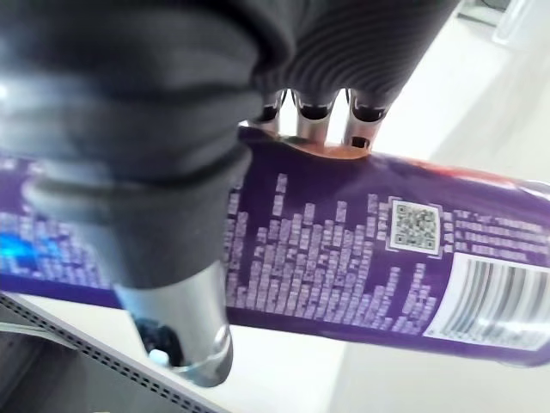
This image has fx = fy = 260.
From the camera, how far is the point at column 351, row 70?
2.8 in
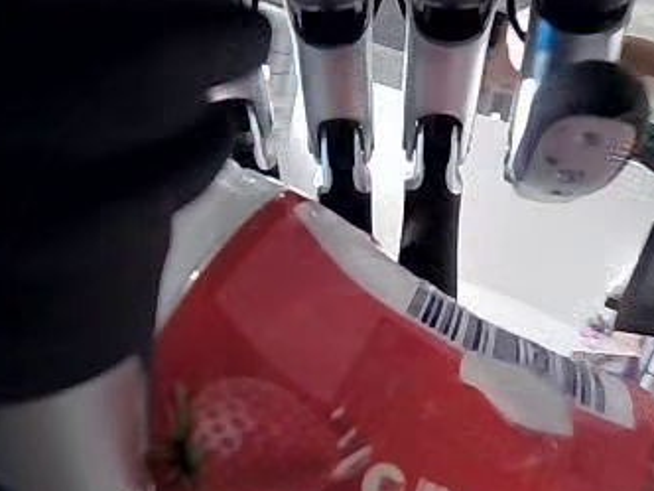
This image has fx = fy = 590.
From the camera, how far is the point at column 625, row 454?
3.8 in
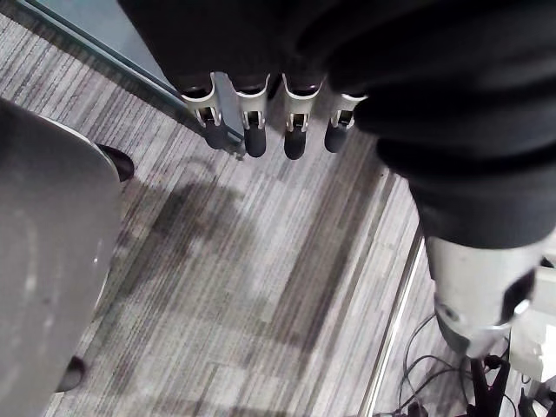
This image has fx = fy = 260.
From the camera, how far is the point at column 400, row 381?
33.3 in
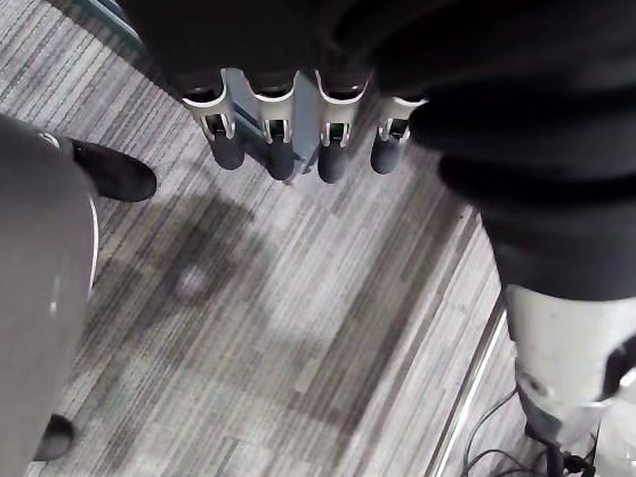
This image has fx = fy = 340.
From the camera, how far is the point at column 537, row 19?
1.9 in
